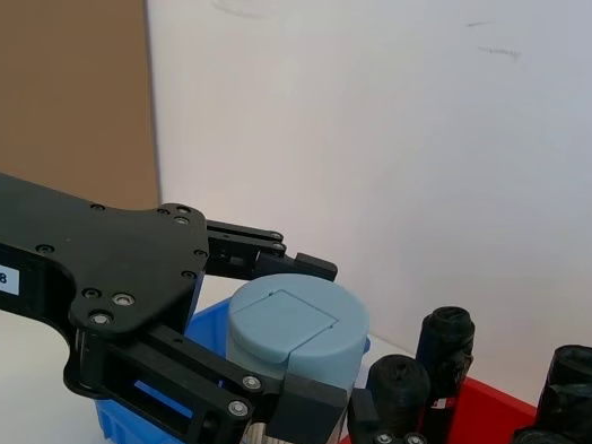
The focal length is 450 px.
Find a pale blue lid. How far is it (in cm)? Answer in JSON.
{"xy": [299, 324], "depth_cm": 14.1}
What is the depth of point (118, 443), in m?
0.41
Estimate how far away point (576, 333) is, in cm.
43.3
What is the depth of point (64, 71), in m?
0.67
